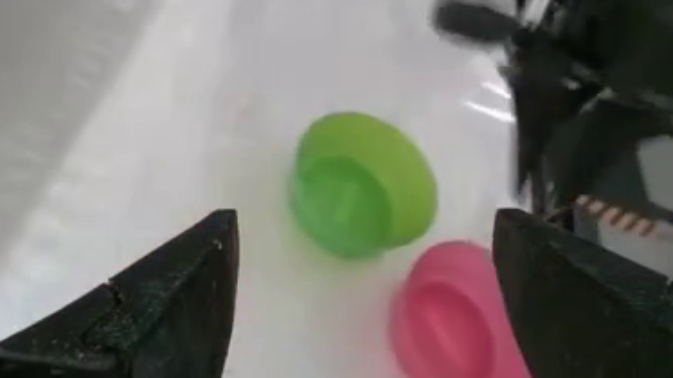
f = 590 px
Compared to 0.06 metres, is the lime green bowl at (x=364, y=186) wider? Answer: Yep
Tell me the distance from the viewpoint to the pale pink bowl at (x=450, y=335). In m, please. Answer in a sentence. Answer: Along the camera's viewing axis, the pale pink bowl at (x=450, y=335) is 0.445 metres out.
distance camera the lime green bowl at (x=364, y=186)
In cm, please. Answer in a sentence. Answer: The depth of the lime green bowl at (x=364, y=186) is 49.3 centimetres.
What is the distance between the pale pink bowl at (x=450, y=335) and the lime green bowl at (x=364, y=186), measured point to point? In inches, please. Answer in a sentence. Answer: The distance of the pale pink bowl at (x=450, y=335) from the lime green bowl at (x=364, y=186) is about 5.3 inches.
